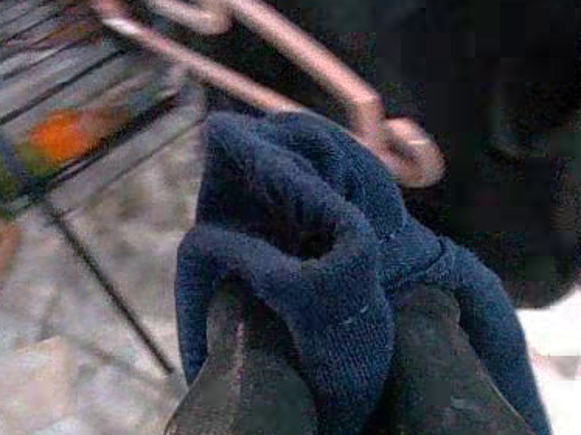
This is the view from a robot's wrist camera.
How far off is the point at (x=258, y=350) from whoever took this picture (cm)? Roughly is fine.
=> 6 centimetres
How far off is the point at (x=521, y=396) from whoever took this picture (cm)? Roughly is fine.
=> 10 centimetres
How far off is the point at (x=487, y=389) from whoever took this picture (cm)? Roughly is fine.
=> 6 centimetres
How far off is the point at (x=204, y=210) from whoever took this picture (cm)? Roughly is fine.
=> 9 centimetres
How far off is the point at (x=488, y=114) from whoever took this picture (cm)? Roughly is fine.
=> 49 centimetres
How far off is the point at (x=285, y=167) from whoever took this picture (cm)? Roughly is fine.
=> 8 centimetres
